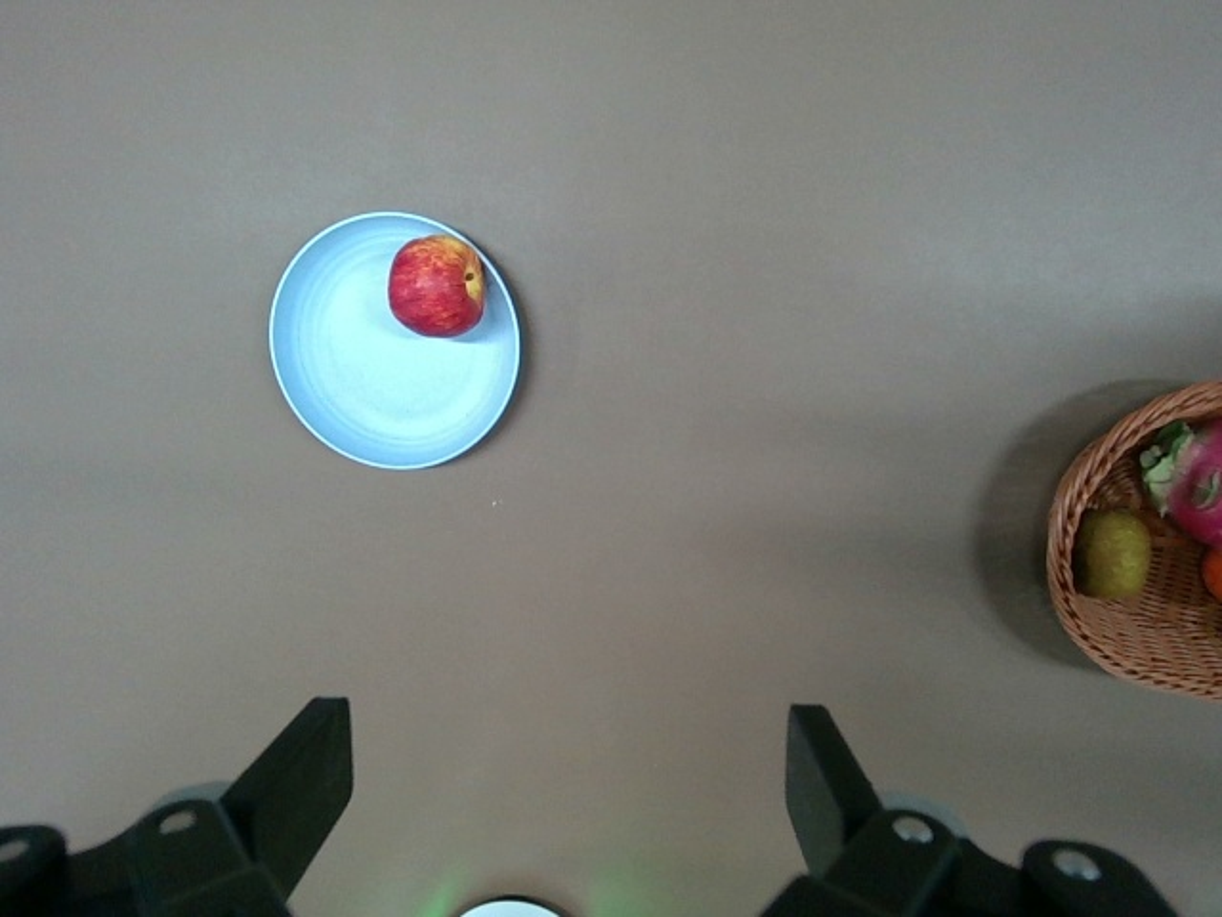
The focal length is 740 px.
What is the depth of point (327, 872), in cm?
70.6
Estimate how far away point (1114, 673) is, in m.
0.577
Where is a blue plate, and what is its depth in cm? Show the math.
Position in the image: (401, 400)
Edge pixels: (395, 213), (395, 469)
Size in pixels = 469 - 213 = 256 px
Physical size: about 20.0 cm
Distance = focal length * physical size / size in pixels = 740 * 20.0 / 256 = 57.8 cm
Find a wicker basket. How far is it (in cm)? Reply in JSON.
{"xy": [1156, 639], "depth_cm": 60.1}
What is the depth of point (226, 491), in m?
0.634
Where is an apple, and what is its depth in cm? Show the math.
Position in the image: (434, 268)
Edge pixels: (436, 235), (436, 337)
Size in pixels = 337 - 235 = 102 px
Physical size: about 7.1 cm
Distance = focal length * physical size / size in pixels = 740 * 7.1 / 102 = 51.5 cm
